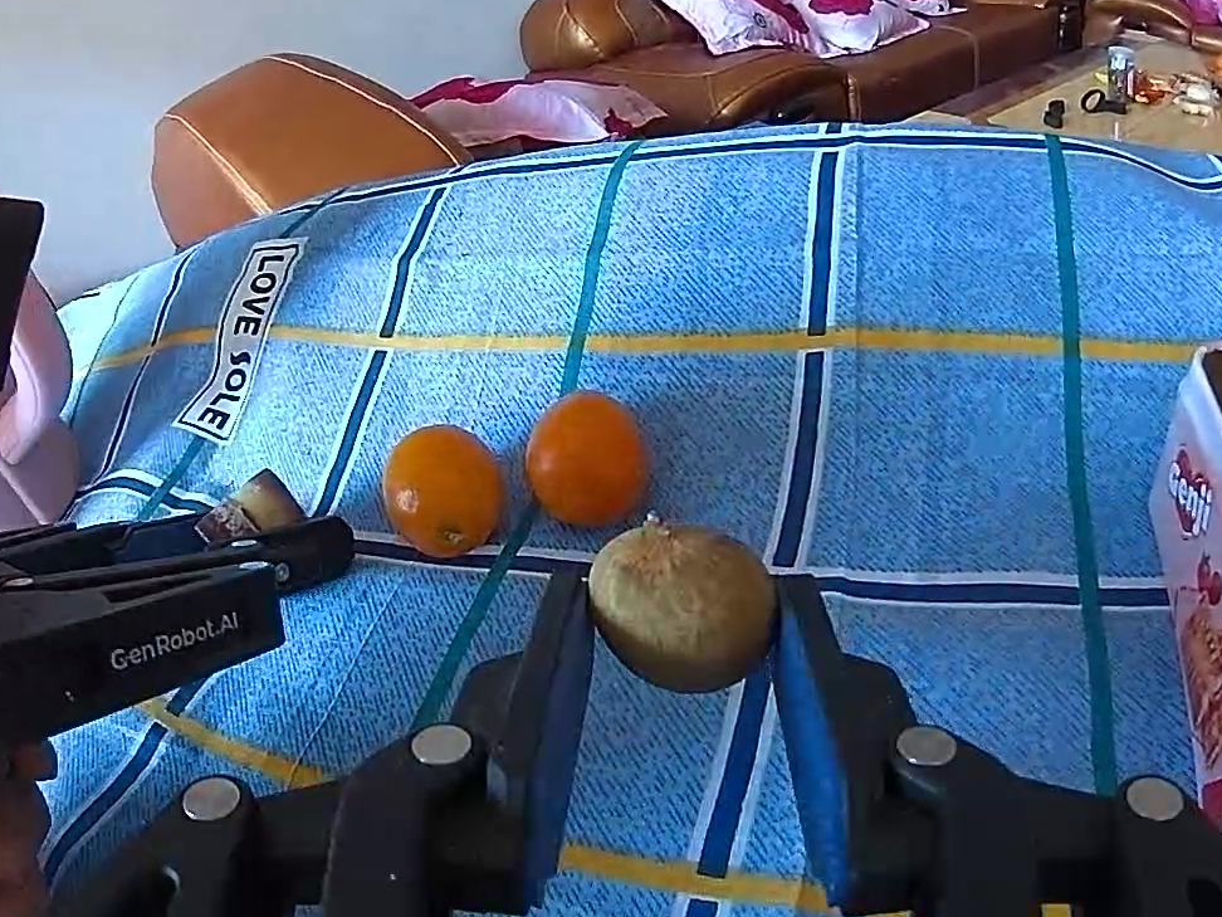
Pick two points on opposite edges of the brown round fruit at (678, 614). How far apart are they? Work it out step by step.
Real span ≈ 2.5 cm
Edges: (666, 688), (693, 525)
Span in the image = sqrt((693 - 666)^2 + (688 - 525)^2) = 165 px
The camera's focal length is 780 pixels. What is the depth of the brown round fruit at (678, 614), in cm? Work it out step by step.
Distance from the camera = focal length * real span / span in the image = 780 * 2.5 / 165 = 11.8 cm
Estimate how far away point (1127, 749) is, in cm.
13.2
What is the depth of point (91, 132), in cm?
152.0
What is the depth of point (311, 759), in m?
0.16
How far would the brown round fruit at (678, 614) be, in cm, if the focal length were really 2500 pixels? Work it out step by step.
Distance from the camera = focal length * real span / span in the image = 2500 * 2.5 / 165 = 37.9 cm
